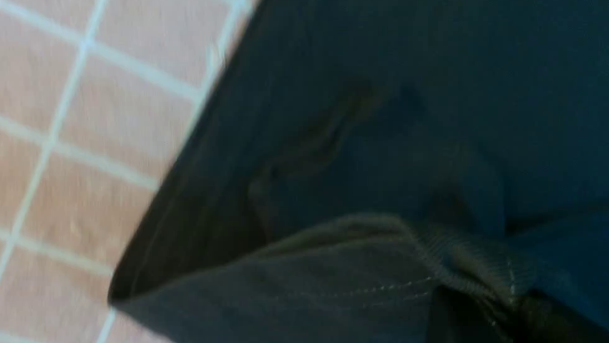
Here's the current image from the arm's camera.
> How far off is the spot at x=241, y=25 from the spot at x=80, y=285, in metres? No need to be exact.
0.13
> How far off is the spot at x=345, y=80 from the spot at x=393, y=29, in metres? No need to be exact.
0.03
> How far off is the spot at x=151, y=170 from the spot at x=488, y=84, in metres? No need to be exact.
0.15
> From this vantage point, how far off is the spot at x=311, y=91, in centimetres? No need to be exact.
24
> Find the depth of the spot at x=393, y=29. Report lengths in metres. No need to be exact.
0.25
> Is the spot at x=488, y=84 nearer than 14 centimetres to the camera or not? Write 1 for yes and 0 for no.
0
